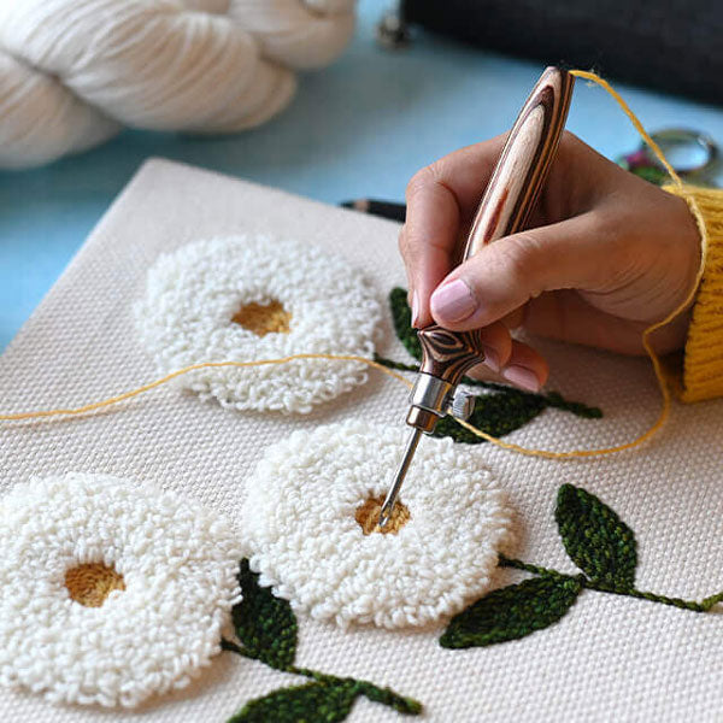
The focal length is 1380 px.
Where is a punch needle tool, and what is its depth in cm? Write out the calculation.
Location: (485, 230)
Endpoints: (383, 523), (557, 68)
Size in the image = √((557 − 383)² + (523 − 68)²) = 487 px
Physical size ≈ 15.5 cm
Distance = focal length × physical size ÷ size in the image = 1380 × 15.5 ÷ 487 = 43.9 cm
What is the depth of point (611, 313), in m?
0.501
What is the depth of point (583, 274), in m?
0.455
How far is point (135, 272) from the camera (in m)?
0.515
